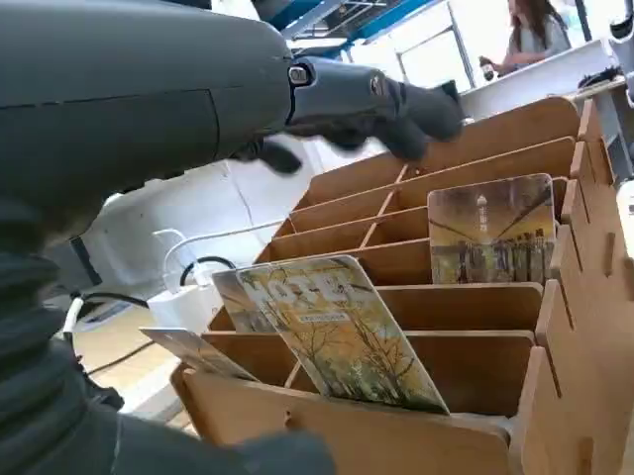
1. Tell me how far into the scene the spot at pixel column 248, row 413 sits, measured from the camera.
Roughly 19.8 centimetres.
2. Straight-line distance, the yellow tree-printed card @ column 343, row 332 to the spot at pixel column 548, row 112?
Estimated: 14.9 centimetres.
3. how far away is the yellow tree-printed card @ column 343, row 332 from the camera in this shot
Approximately 12.8 centimetres.
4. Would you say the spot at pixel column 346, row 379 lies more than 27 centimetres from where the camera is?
no
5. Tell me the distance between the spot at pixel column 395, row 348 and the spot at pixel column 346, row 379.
3.2 centimetres
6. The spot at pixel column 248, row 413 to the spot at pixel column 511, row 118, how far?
18.8 centimetres or so.
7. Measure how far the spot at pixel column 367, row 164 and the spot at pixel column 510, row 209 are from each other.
About 13.0 centimetres, straight-line.
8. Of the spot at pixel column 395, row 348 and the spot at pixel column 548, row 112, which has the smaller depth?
Going with the spot at pixel column 395, row 348.
